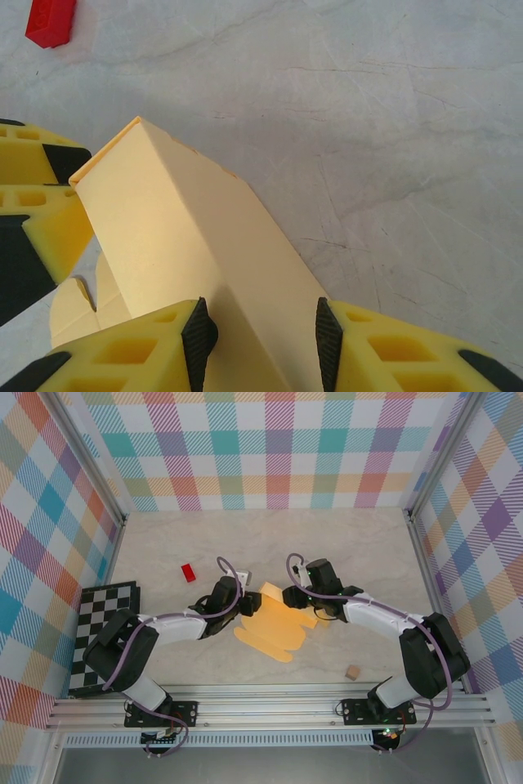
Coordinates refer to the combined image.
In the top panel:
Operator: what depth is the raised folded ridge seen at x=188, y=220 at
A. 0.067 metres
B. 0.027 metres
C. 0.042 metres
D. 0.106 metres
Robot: D
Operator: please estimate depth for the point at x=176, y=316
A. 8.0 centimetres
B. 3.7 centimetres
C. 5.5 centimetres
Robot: A
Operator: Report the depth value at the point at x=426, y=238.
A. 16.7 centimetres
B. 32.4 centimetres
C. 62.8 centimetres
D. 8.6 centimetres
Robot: A
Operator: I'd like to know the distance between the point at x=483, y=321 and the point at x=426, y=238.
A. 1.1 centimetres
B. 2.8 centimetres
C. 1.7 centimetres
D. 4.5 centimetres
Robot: D
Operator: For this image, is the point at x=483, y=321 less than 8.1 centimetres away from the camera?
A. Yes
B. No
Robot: B
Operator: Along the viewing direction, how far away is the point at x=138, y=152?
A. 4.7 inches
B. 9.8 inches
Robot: A
